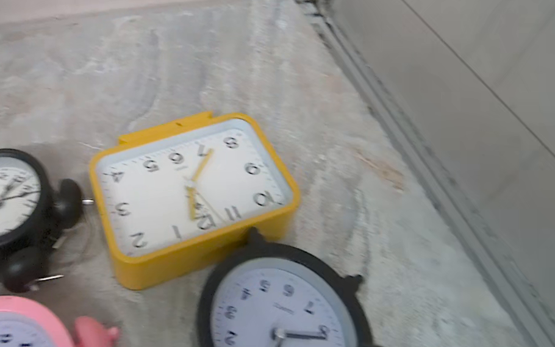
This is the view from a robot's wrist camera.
- Tell me how far into the scene the dark-rimmed alarm clock at (279, 341) sits, measured from the camera.
- 26.9 centimeters
- Let me know the depth of the surface at (199, 286).
- 31.5 centimeters
- Find the distance between the surface at (499, 263) and the dark-rimmed alarm clock at (279, 341).
- 22.4 centimeters
- Can you estimate how far the surface at (200, 70) is from the surface at (399, 289)?
- 26.4 centimeters
- What's the range from the camera to the surface at (200, 70)?
- 44.6 centimeters
